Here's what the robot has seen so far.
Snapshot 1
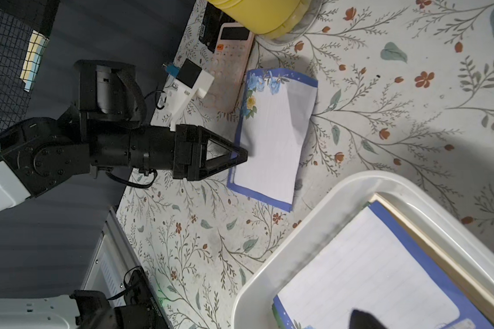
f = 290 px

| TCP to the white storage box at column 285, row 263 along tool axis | 17 centimetres. |
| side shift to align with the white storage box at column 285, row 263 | Right: 5 centimetres. |
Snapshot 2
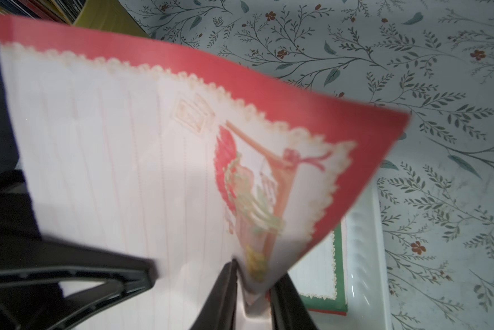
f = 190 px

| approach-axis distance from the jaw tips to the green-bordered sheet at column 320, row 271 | 10 centimetres. |
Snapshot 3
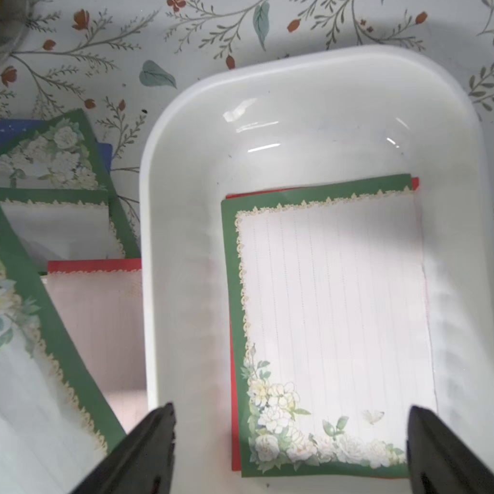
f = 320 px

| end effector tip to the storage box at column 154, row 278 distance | 11 centimetres. |
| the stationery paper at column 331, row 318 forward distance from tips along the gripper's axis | 10 centimetres. |
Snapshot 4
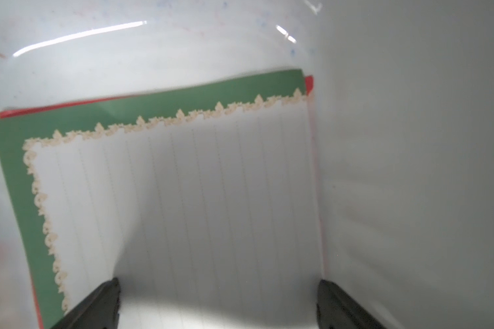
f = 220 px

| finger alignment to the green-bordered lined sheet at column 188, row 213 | Left: 1 centimetre, up: 3 centimetres. |
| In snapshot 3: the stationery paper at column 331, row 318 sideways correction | Right: 2 centimetres. |
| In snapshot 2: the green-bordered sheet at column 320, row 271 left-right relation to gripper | Right. |
